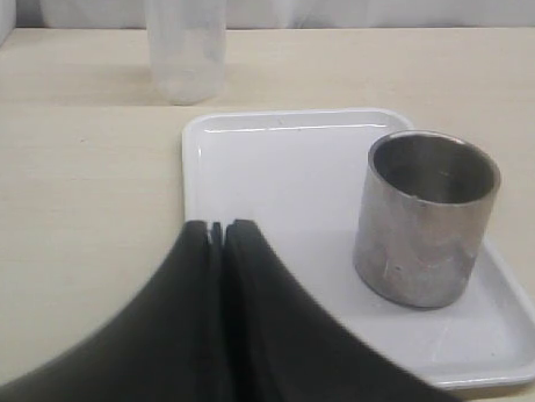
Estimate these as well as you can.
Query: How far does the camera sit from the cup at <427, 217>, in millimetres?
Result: 313 millimetres
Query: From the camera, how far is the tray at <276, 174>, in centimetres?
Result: 44.7 centimetres
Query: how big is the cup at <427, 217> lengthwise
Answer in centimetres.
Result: 10.5 centimetres
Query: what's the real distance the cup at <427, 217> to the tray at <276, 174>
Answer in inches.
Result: 6.0 inches
